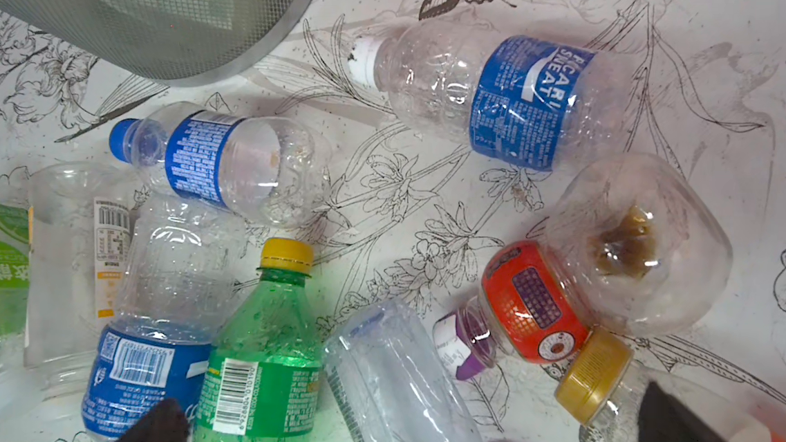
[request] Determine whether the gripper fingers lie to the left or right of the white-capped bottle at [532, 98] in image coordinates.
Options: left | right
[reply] left
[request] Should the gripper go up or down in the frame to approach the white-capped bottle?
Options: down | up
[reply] up
